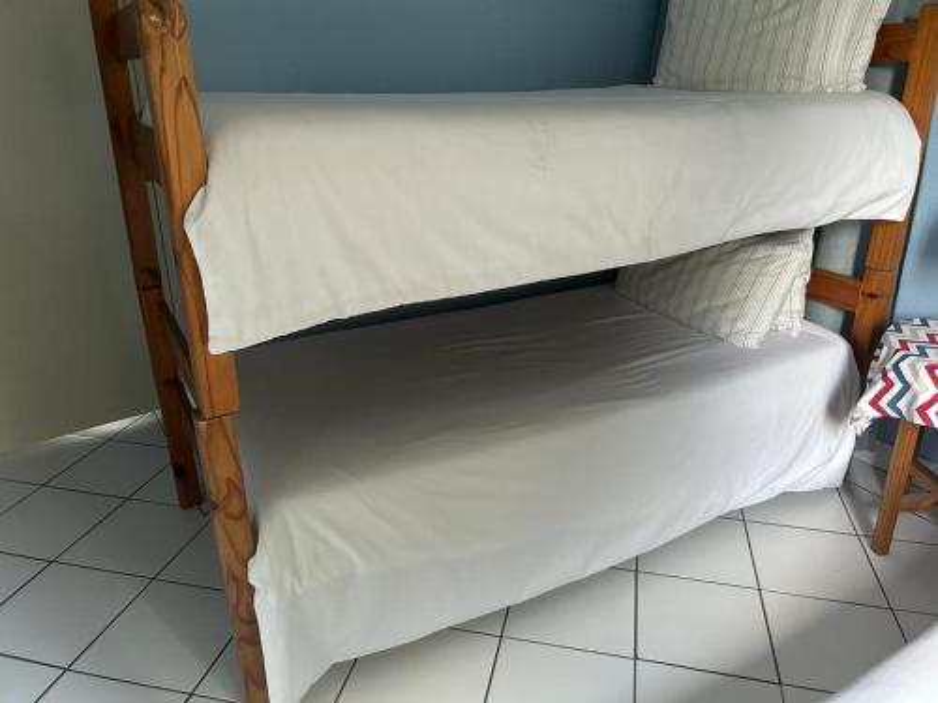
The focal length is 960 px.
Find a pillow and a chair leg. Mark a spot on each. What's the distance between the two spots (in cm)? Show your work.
Pillow: pixel (728, 287), depth: about 262.6 cm
Chair leg: pixel (895, 486), depth: about 253.8 cm
Difference in the image plane: about 67.6 cm
Depth difference = 262.6 - 253.8 = 8.8 cm
Straight-line distance = sqrt(difference in the image plane^2 + depth difference^2) = sqrt(67.6^2 + 8.8^2) = 68.2 cm
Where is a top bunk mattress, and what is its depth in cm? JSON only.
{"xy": [513, 188], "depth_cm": 182.5}
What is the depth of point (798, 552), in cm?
259.0
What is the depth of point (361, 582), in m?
2.033
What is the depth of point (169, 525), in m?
2.701
